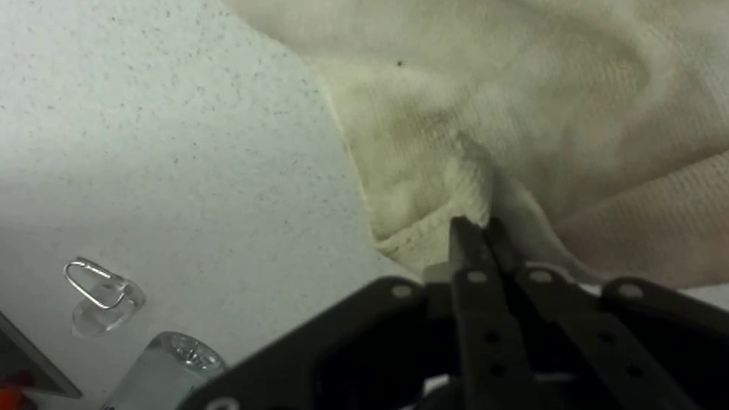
(1) The surface at (x=69, y=64) — depth?
1. 50.7 cm 2. 10.1 cm 3. 17.2 cm 4. 29.6 cm
Solution: 4.
(2) The surface at (x=510, y=337) — depth?
1. 40.5 cm 2. 9.7 cm 3. 19.9 cm 4. 4.8 cm
Solution: 2.
(3) The surface at (x=199, y=250) — depth?
1. 17.4 cm 2. 37.3 cm
Solution: 2.
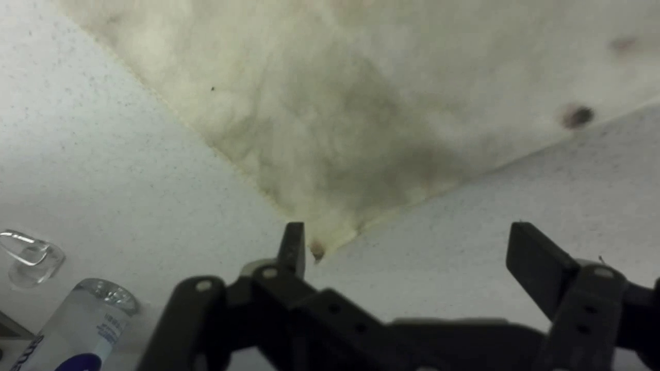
(4) The surface at (x=81, y=323) — depth?
1. 21.0 cm 2. 40.6 cm
Solution: 2.
(5) The surface at (x=560, y=121) — depth?
1. 15.2 cm 2. 10.3 cm 3. 32.8 cm 4. 22.3 cm
Solution: 4.
(6) The surface at (x=401, y=211) — depth?
1. 17.6 cm 2. 29.4 cm
Solution: 2.
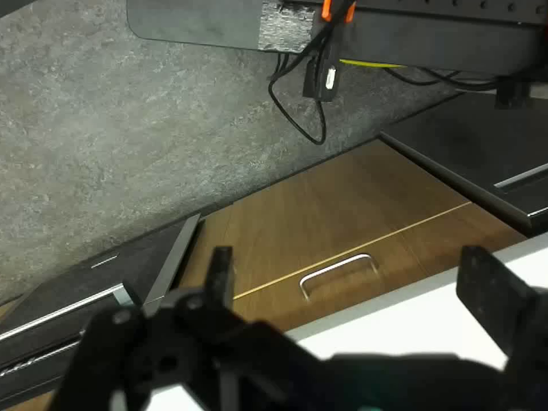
(7) The surface at (x=161, y=378) — depth?
1. 23.9 cm 2. 5.4 cm 3. 11.3 cm
Solution: 3.
(8) The surface at (x=199, y=148) — depth?
1. 123.4 cm 2. 45.1 cm 3. 74.6 cm
Solution: 1.
(9) The surface at (x=45, y=291) — depth?
1. 105.4 cm 2. 60.2 cm
Solution: 1.
